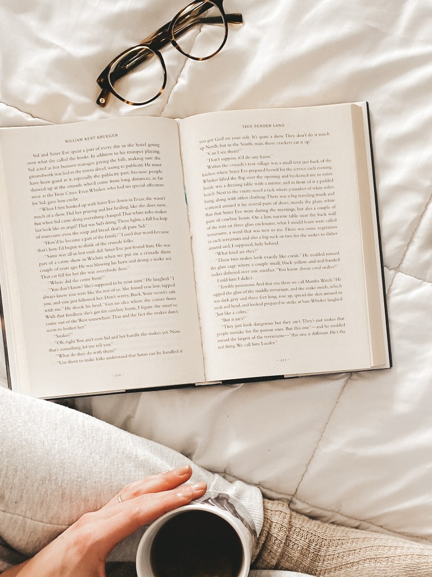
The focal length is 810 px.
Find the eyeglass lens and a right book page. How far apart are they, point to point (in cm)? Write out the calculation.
Eyeglass lens: at (139, 76), depth ≈ 69.7 cm
Right book page: at (286, 240), depth ≈ 68.1 cm
Offset across the image ≈ 18.8 cm
Depth offset = 69.7 - 68.1 = 1.6 cm
Total distance = √(offset across the image² + depth offset²) = √(18.8² + 1.6²) = 18.9 cm
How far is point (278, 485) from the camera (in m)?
0.71
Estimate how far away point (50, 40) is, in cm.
69.3
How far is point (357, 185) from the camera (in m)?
0.68
